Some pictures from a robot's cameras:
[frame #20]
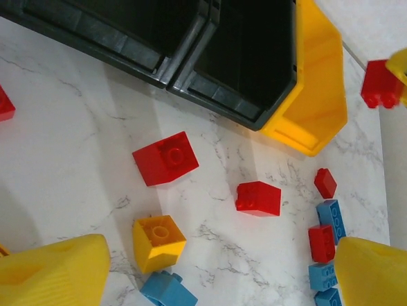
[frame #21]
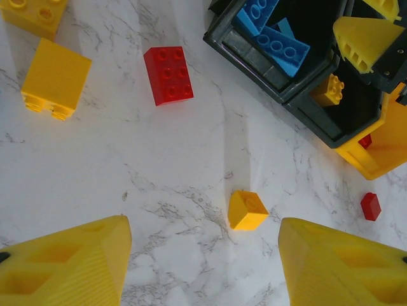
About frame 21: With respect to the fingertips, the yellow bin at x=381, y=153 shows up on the right side of the frame.
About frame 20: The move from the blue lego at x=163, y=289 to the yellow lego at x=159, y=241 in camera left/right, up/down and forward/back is 0.4 centimeters to the left, 3.5 centimeters up and 0.5 centimeters forward.
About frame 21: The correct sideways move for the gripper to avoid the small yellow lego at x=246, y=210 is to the left.
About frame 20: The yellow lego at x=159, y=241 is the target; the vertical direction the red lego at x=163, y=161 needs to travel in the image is down.
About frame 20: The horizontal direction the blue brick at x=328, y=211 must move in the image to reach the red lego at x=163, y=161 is left.
